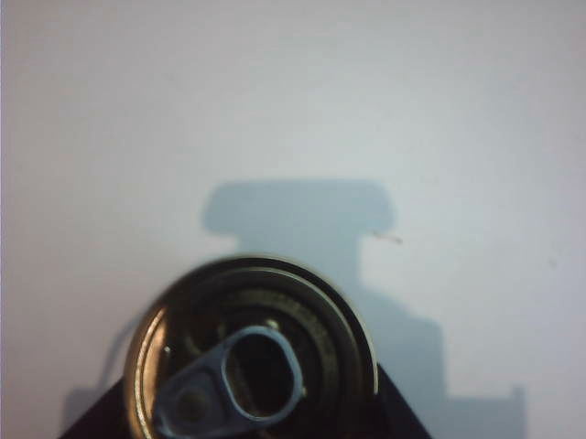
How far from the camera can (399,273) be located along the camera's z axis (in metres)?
0.17

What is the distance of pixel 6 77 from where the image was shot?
203 millimetres

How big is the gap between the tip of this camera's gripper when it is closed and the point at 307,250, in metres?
0.09

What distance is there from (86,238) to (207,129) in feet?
0.23

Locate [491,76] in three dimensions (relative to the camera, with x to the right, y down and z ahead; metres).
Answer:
(0.088, -0.065, 0.190)

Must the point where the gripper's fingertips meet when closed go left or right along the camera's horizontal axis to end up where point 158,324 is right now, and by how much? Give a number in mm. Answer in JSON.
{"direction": "left", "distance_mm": 20}

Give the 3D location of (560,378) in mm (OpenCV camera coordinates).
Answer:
(101, 61, 160)

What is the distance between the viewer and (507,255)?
17.1 centimetres

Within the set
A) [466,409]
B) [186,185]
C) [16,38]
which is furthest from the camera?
[16,38]

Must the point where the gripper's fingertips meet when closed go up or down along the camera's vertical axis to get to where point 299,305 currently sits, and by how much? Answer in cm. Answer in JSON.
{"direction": "up", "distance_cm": 1.8}

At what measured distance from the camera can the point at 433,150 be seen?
18.3cm

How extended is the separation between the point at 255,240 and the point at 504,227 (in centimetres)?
10.4

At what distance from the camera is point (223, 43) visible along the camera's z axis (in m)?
0.20

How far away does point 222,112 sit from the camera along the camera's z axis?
0.19 meters

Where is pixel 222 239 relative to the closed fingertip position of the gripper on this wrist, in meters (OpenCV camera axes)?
(-0.024, -0.028, 0.084)

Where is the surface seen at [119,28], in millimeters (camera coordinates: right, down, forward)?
(-88, -93, 206)

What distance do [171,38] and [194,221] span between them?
0.09 meters

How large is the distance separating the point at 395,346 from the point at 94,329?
12.3 cm

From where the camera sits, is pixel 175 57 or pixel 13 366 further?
pixel 175 57

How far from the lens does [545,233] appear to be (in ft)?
0.57

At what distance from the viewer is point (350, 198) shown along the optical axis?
0.18 metres

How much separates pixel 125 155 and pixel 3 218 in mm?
60

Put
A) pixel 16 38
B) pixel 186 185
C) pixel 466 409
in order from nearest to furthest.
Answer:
1. pixel 466 409
2. pixel 186 185
3. pixel 16 38

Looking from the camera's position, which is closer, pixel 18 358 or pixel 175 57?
pixel 18 358

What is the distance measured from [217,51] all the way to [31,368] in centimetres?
16.1

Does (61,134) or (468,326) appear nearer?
(468,326)

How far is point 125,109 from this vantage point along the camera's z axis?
196mm
